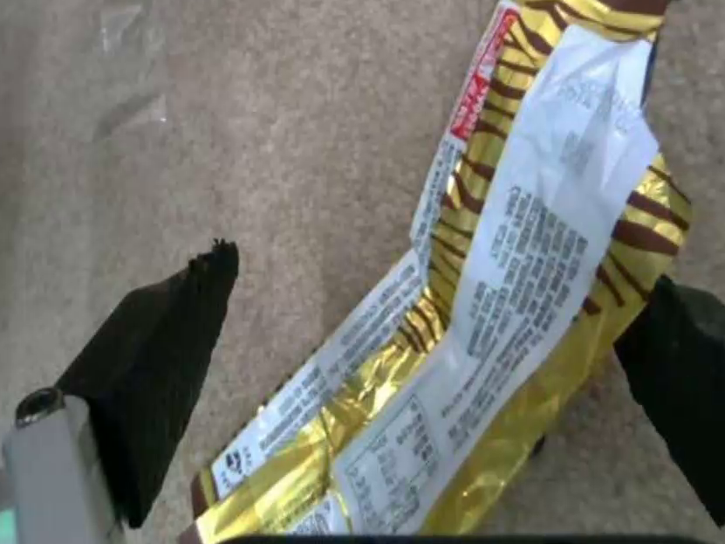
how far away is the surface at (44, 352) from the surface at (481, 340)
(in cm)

23 cm.

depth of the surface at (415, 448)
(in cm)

13 cm.

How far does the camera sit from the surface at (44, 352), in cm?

23 cm.

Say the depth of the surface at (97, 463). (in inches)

3 in.

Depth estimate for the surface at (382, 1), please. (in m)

0.18 m.

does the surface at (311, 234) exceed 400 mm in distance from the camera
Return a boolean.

False

